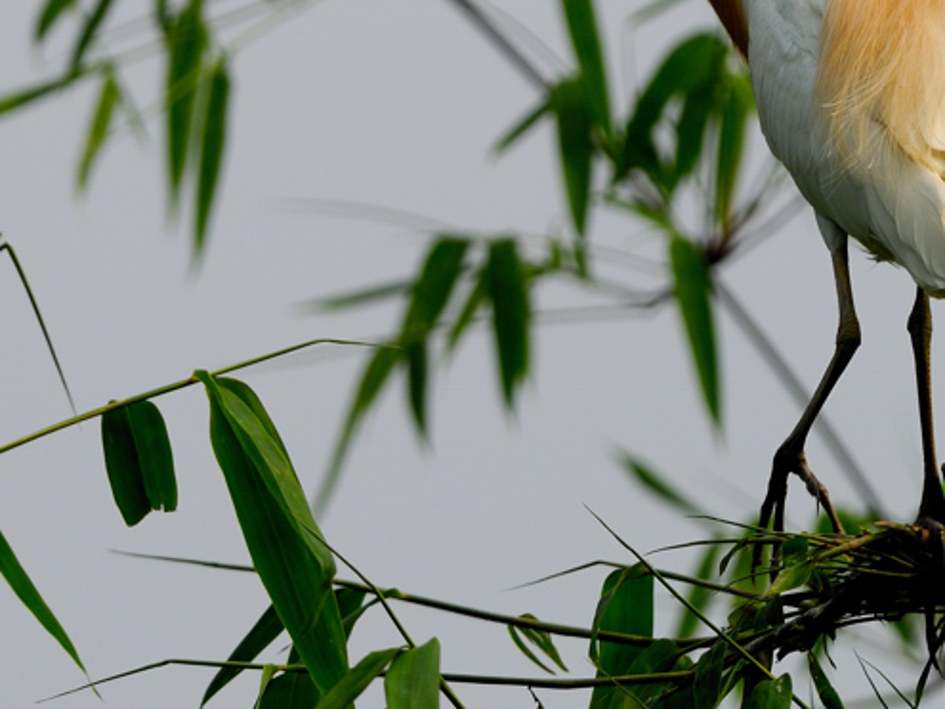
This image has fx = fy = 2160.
From the look of it, the green leaf at (275,526) is 894 mm from the camera.
Pixel (846,136) sits 1193 mm from the camera.
The Euclidean distance from the green leaf at (275,526) to pixel (903,90) measures 458 mm.
The photo places pixel (858,35) at a depth of 1215 mm.
Of pixel (903,90) and pixel (819,597), the one in front from the camera's view is pixel (819,597).
In the real scene, pixel (819,597) and pixel (846,136) are separated by 305 mm, point to point.
